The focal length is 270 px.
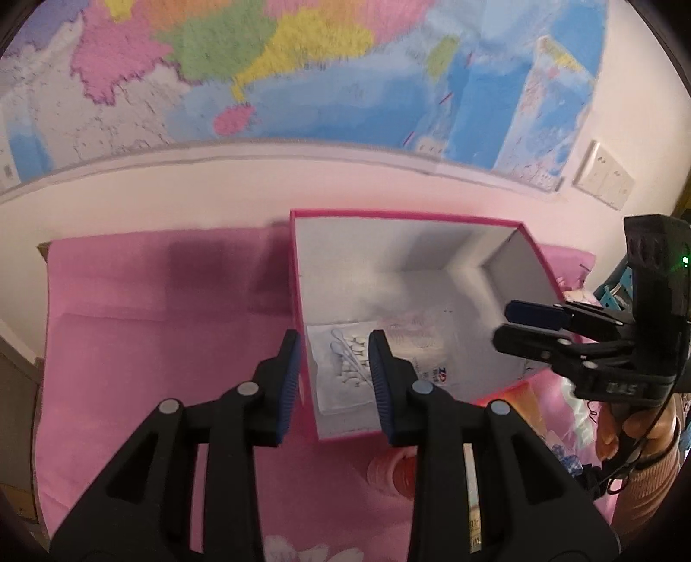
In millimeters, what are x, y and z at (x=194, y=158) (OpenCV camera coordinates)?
(-132, -106, 208)

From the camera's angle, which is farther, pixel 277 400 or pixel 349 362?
pixel 349 362

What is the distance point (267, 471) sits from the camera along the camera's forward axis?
168 mm

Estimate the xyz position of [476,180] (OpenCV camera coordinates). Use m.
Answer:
(0.162, -0.105, 0.262)

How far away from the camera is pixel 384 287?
298 mm

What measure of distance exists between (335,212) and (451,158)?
0.455 ft

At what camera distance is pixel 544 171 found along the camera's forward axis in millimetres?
251

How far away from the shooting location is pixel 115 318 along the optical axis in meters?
0.229

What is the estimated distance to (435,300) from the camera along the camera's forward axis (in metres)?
0.296

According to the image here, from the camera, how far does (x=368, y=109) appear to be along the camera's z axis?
19.7 centimetres

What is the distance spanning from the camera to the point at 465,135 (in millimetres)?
219

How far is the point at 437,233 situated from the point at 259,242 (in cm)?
18.7

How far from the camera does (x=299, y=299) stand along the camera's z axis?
6.88 inches

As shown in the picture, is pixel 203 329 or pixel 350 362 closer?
pixel 350 362

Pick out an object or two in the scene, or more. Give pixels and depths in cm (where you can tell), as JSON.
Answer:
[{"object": "large map", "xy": [302, 65], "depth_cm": 16.2}, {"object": "wall socket", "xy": [605, 177]}, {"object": "pink-edged white box", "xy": [389, 277], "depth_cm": 30.6}, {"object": "pink cloth", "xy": [150, 324], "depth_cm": 23.7}]

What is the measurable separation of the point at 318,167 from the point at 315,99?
6.8 cm

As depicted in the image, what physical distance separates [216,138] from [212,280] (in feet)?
0.492

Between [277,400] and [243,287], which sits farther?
[243,287]
